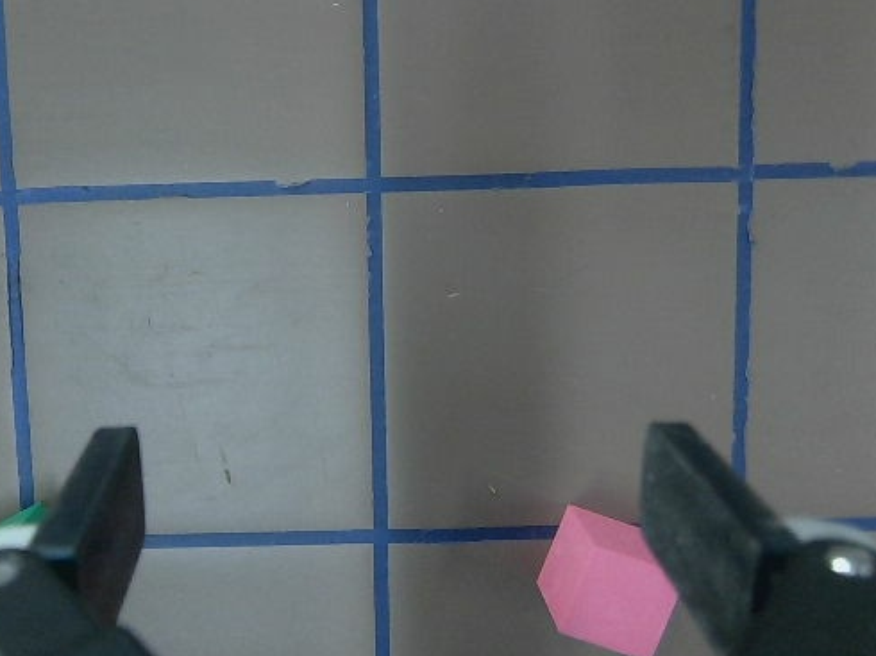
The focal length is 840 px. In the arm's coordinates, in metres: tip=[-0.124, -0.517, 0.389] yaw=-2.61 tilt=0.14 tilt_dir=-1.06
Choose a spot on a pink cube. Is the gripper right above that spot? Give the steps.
Pink cube: pixel (608, 592)
Where the gripper would land: (361, 257)
Error right in the image: about 0.145 m
Error up in the image: about -0.199 m
Image right, in the arm's axes = (cos(yaw), sin(yaw)) = (cos(-2.61), sin(-2.61)) = (-0.862, -0.507)
Image up, in the arm's axes = (-sin(yaw), cos(yaw)) = (0.507, -0.862)
Move = error right * image right + error up * image up = 0.145 * (-0.862, -0.507) + (-0.199) * (0.507, -0.862) = (-0.226, 0.098) m
New position = tip + move = (-0.124, -0.517) + (-0.226, 0.098) = (-0.350, -0.419) m
Distance to move = sqrt((-0.226)^2 + 0.098^2) = 0.246 m
Lined up (within 0.02 m)? 0.246 >= 0.02, so no
